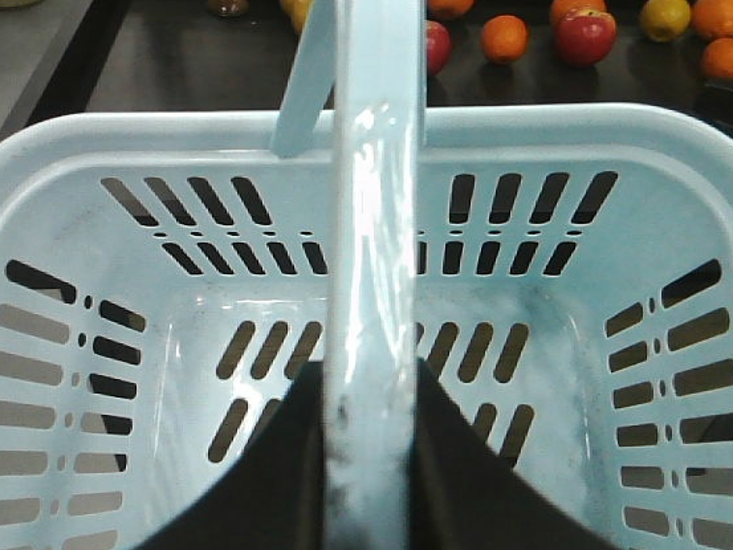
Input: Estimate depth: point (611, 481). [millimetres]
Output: Approximately 304 mm
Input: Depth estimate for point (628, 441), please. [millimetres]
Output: Approximately 293 mm
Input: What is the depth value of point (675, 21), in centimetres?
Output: Approximately 108.7 cm
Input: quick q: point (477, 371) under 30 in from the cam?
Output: Yes
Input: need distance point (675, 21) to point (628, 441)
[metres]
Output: Approximately 1.019 m
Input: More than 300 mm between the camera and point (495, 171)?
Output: No
